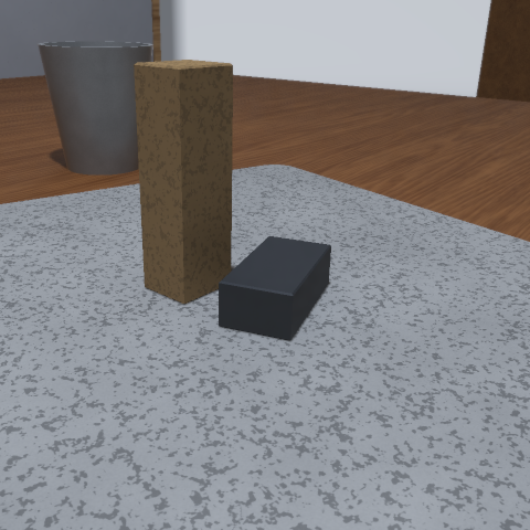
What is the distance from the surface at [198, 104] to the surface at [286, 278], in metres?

0.08 metres.

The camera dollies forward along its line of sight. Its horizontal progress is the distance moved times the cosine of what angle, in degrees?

22°.

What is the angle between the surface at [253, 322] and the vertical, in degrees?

0°.

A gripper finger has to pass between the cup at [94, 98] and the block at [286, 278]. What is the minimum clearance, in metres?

0.21 metres.

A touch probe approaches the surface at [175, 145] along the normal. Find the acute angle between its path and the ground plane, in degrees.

0°.

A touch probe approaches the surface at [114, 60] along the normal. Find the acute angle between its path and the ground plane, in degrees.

8°.

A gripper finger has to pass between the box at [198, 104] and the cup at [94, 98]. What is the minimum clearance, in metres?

0.19 metres.

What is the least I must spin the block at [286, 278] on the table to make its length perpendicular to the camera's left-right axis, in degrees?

19°.

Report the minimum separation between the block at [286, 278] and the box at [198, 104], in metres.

0.01 metres.

